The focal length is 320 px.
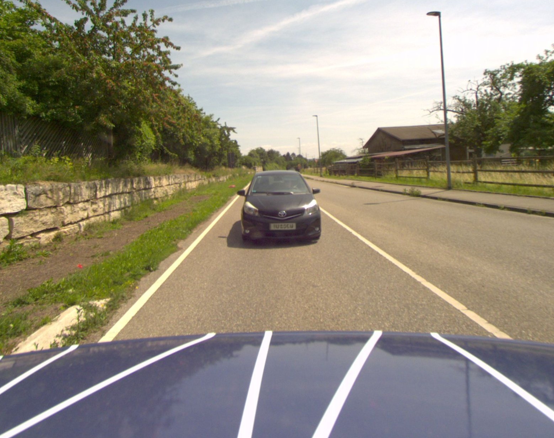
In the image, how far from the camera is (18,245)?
6.20m

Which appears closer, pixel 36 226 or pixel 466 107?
pixel 36 226

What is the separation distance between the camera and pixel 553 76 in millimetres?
18118

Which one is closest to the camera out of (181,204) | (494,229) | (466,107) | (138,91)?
(494,229)

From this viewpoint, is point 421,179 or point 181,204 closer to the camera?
point 181,204

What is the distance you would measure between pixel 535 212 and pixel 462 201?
2900mm

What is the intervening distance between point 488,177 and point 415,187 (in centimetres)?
357

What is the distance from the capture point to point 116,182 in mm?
10520

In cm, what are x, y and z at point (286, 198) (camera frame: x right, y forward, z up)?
(20, 744, 50)

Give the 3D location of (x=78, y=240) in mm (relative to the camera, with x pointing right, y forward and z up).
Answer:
(-4951, 8102, -492)

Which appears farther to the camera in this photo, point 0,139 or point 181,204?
point 181,204

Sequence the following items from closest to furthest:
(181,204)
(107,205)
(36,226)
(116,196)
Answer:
(36,226) < (107,205) < (116,196) < (181,204)

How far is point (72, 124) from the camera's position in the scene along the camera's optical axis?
32.5 feet

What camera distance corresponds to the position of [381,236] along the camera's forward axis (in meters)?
7.70

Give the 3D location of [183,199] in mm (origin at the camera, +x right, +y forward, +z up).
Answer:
(-5113, 17466, 1121)

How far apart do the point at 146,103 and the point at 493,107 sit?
87.4 feet

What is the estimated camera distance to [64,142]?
429 inches

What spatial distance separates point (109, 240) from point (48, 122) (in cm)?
465

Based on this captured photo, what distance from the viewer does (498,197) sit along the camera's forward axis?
12201 mm

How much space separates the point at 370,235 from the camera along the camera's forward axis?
25.6 ft

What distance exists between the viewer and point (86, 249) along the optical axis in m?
7.39

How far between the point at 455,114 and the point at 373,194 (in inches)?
691

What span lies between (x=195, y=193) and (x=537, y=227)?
55.8ft
